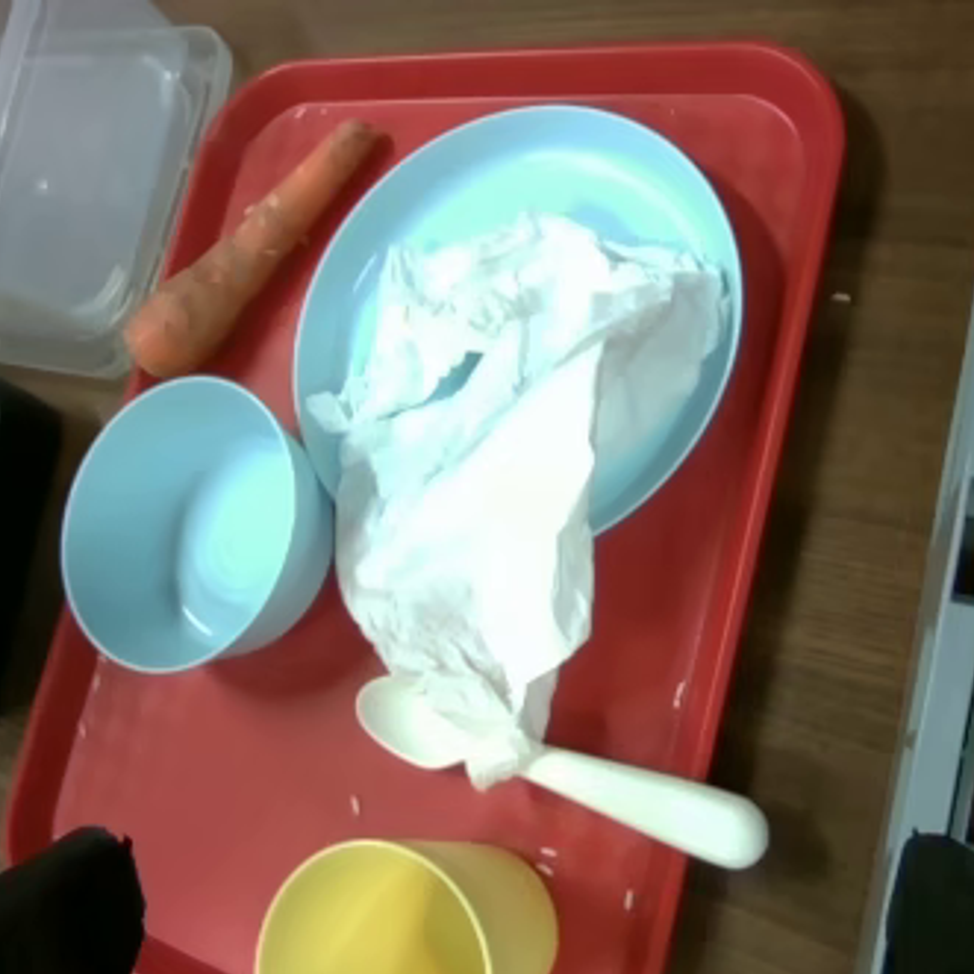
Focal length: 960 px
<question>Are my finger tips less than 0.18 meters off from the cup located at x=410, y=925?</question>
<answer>no</answer>
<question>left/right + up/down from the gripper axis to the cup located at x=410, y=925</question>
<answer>0.035 meters left, 0.192 meters down</answer>
